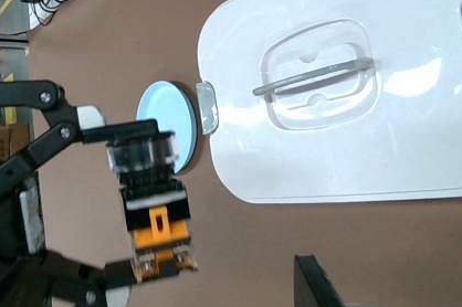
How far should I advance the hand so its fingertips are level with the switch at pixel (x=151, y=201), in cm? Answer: 3.0
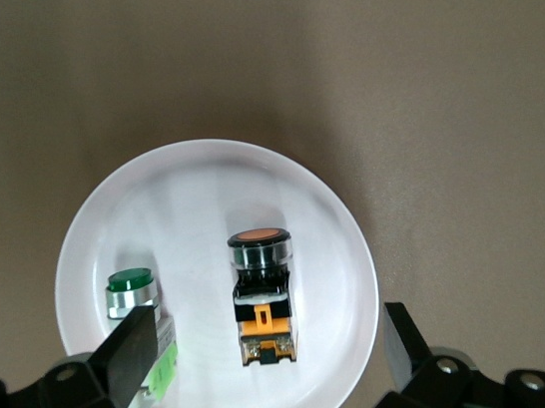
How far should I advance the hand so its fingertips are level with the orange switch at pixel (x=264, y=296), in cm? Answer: 3.3
